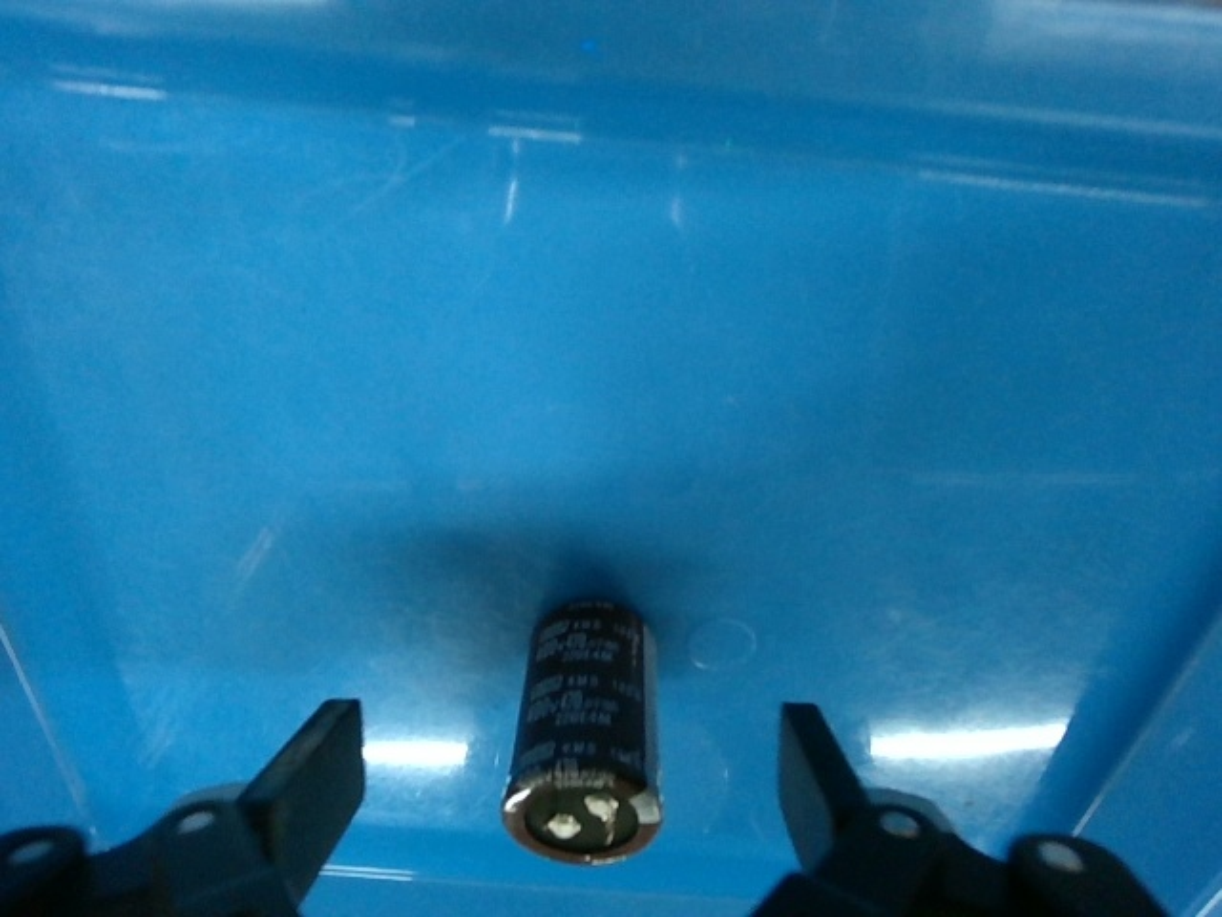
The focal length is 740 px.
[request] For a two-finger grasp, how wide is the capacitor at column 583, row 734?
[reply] 2.8 cm
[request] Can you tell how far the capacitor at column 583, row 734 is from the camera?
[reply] 13.8 cm
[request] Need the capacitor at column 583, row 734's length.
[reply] 5.3 cm
